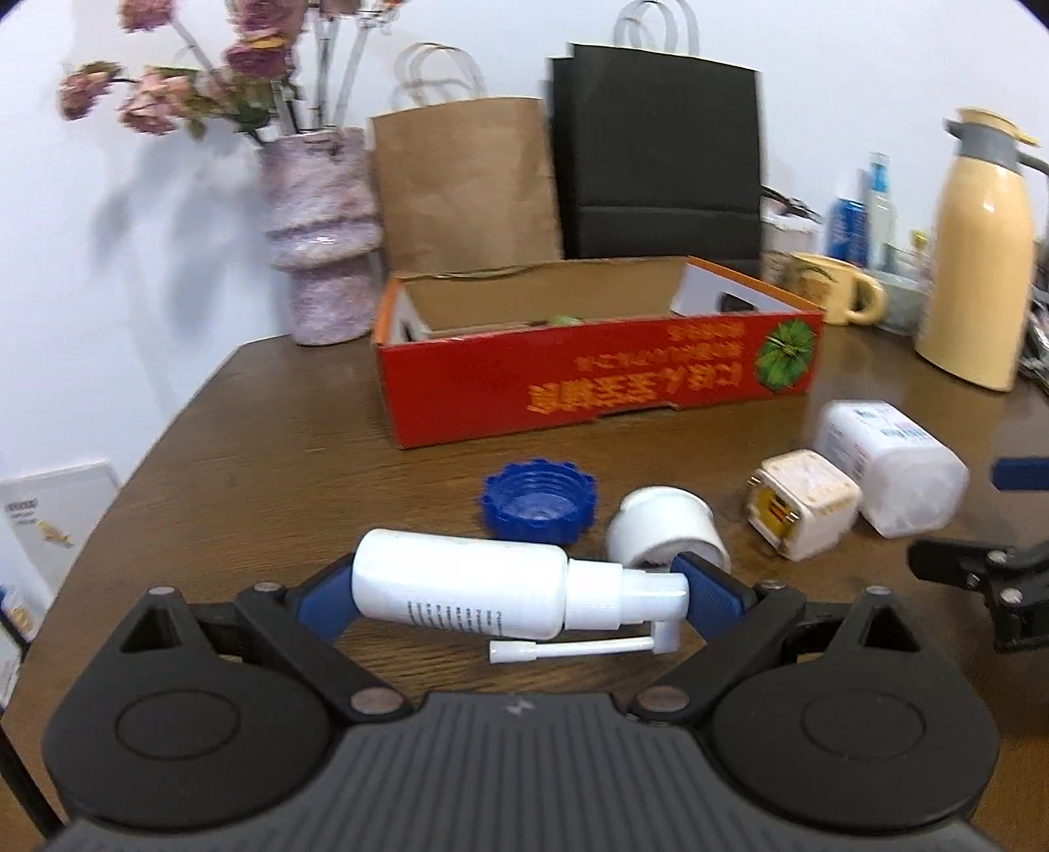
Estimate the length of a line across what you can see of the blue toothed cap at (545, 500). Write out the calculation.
Actual size: about 5.3 cm
Edge pixels: (481, 495), (595, 505)
Size in pixels = sqrt((595 - 481)^2 + (505 - 495)^2) = 114 px
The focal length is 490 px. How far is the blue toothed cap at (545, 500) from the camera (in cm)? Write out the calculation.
Depth = focal length * actual size / size in pixels = 490 * 5.3 / 114 = 22.8 cm
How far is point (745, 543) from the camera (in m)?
0.214
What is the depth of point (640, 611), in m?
0.124
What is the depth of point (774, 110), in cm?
56.1
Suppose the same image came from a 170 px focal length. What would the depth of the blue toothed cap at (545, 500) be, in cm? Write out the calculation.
Depth = focal length * actual size / size in pixels = 170 * 5.3 / 114 = 7.9 cm
